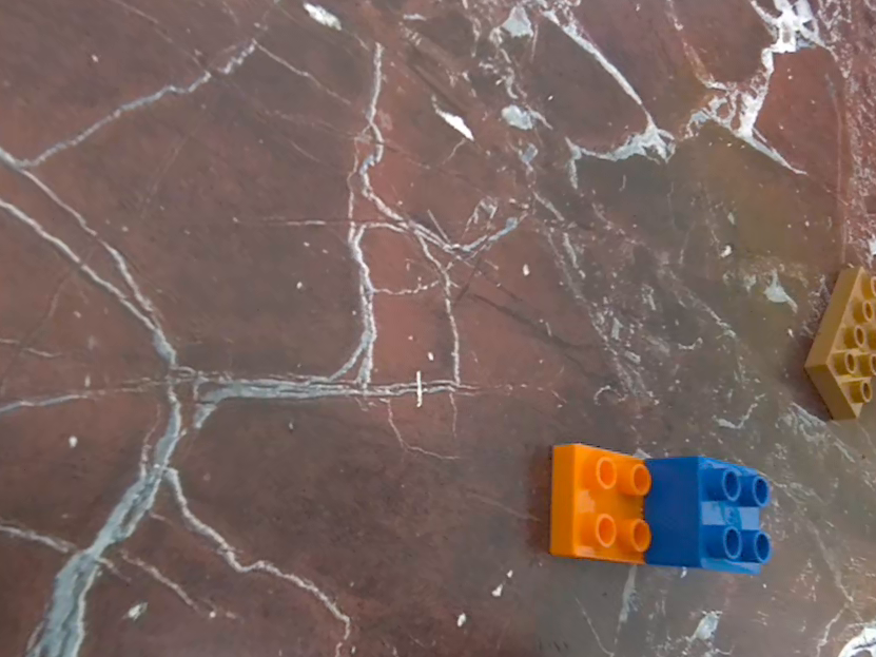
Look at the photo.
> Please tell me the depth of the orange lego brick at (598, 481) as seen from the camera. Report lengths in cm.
21.0 centimetres
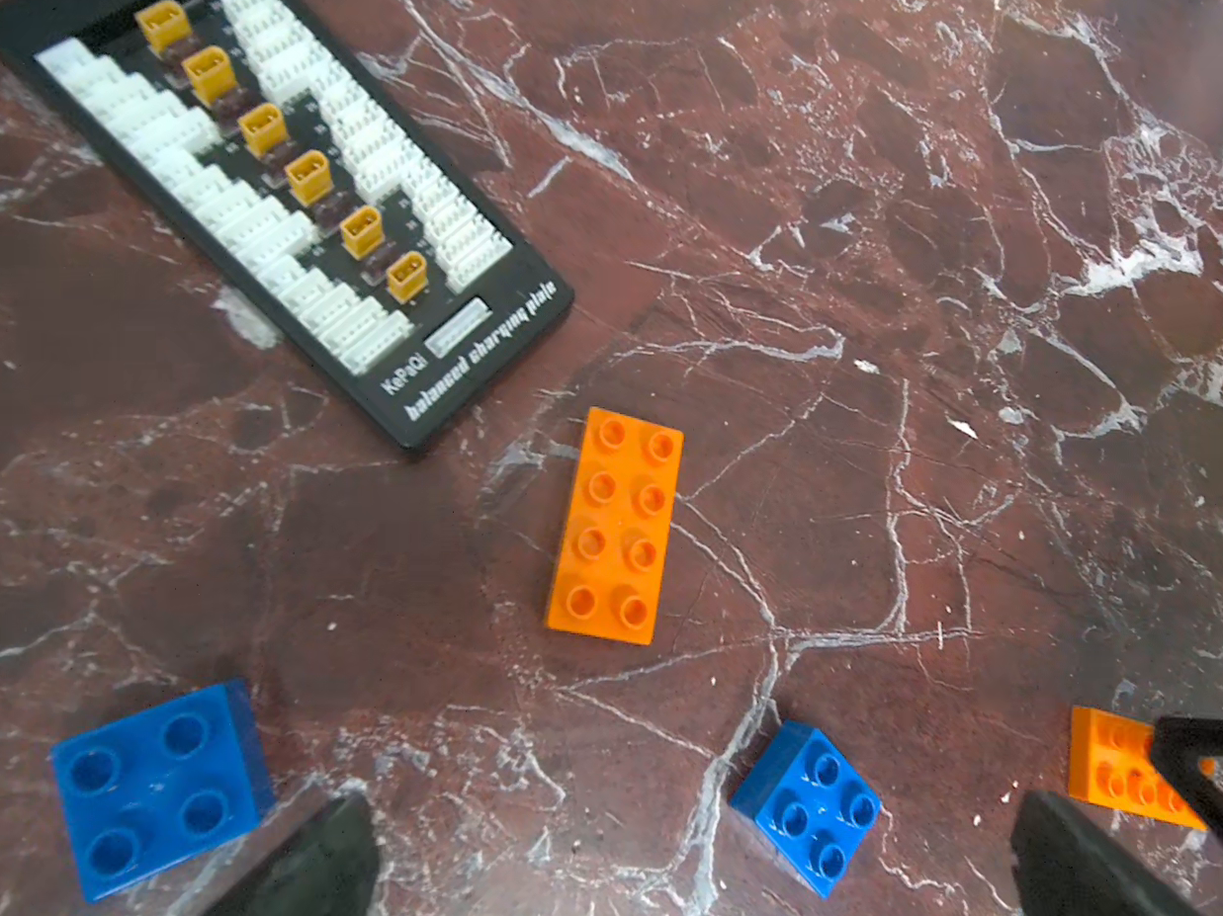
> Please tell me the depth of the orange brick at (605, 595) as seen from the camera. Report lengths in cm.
19.6 centimetres
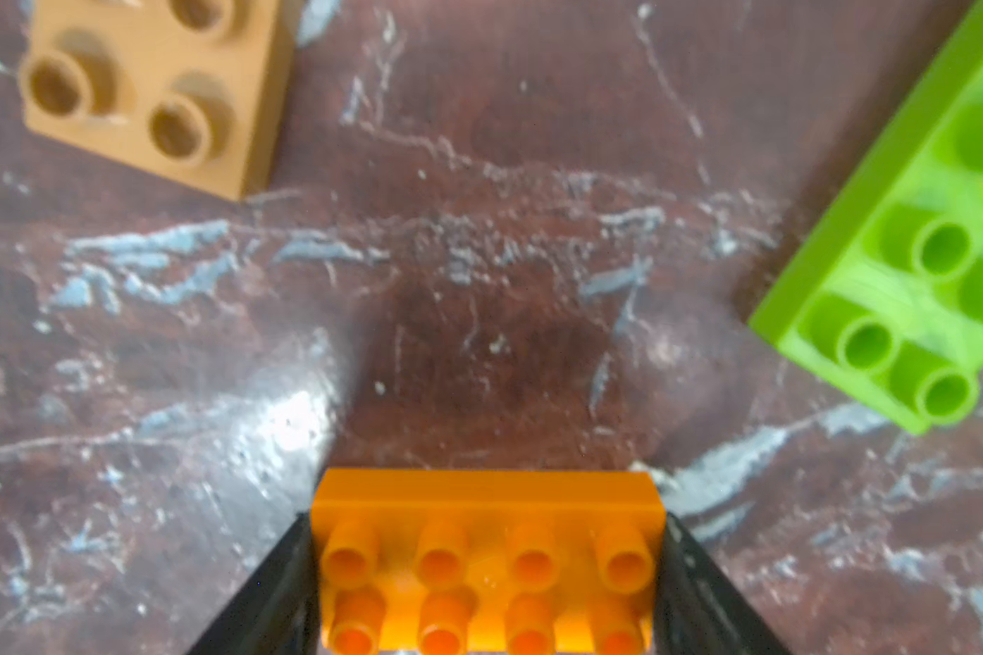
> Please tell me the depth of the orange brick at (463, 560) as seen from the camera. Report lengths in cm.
8.2 centimetres
